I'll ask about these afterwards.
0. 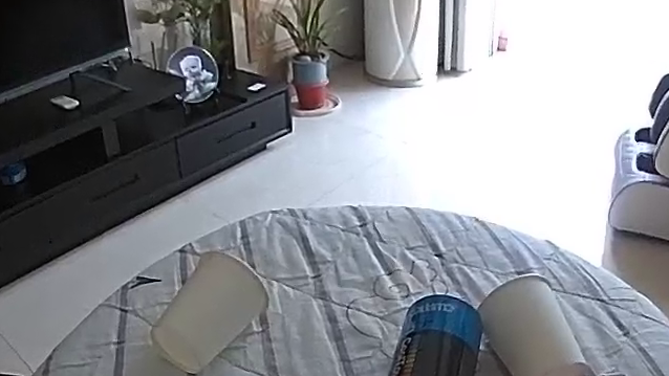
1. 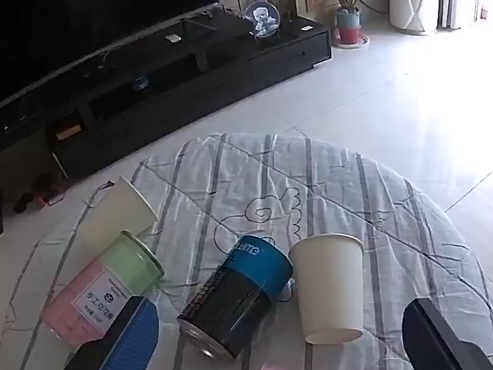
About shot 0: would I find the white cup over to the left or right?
left
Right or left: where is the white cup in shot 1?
right
